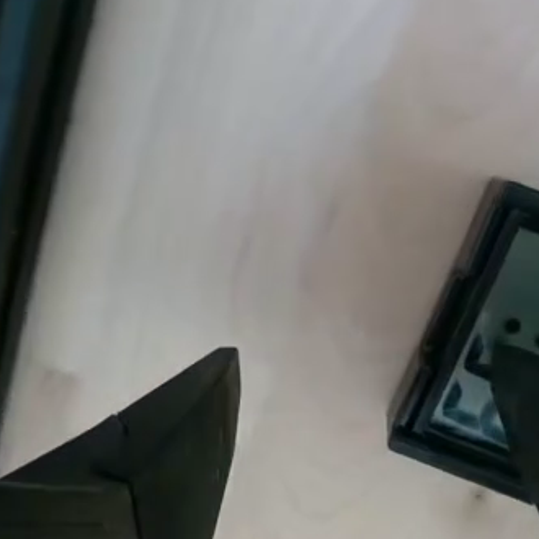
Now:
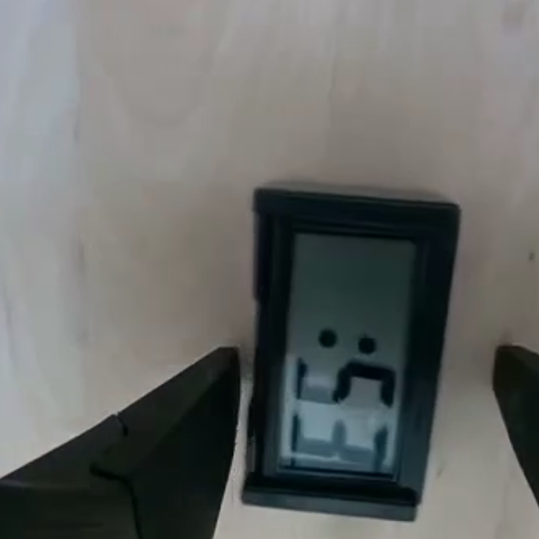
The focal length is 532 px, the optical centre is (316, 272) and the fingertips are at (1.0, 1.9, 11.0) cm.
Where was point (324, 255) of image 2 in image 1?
[535, 252]
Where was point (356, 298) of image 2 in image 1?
out of view
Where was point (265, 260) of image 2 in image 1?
[490, 241]
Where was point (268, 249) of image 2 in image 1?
[496, 232]
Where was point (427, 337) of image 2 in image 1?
out of view
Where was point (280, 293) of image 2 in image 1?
[491, 272]
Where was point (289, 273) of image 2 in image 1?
[503, 259]
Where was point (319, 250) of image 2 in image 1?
[532, 247]
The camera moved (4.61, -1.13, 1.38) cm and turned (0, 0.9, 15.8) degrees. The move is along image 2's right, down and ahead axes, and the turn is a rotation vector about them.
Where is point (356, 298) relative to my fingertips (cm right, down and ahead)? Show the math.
Same point in image 1: out of view, so can't triangulate
Depth by eye ≈ 9.6 cm
Right of the camera = (x - centre x) * depth / focal length = (356 - 316) * 9.6 / 532 = 0.7 cm
Down from the camera = (y - centre y) * depth / focal length = (298 - 272) * 9.6 / 532 = 0.5 cm
Offset = (right, down, depth) - fingertips = (0.7, 0.5, 9.6) - (1.0, 1.9, 11.0) = (-0.3, -1.4, -1.4) cm
Between the fingers? no
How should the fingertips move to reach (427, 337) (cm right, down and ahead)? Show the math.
Same point in image 1: out of view, so can't triangulate
Depth by eye ≈ 9.7 cm
Right of the camera = (x - centre x) * depth / focal length = (427 - 316) * 9.7 / 532 = 2.0 cm
Down from the camera = (y - centre y) * depth / focal length = (337 - 272) * 9.7 / 532 = 1.2 cm
Offset = (right, down, depth) - fingertips = (2.0, 1.2, 9.7) - (1.0, 1.9, 11.0) = (1.0, -0.7, -1.3) cm
Between the fingers? maybe
